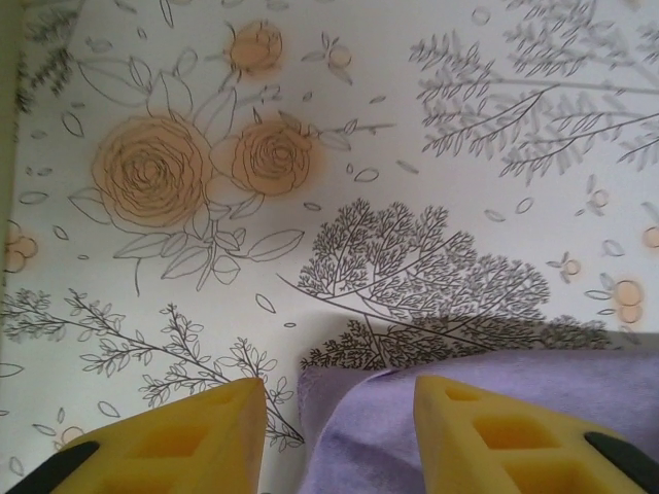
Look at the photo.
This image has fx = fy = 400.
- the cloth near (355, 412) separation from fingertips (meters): 0.049
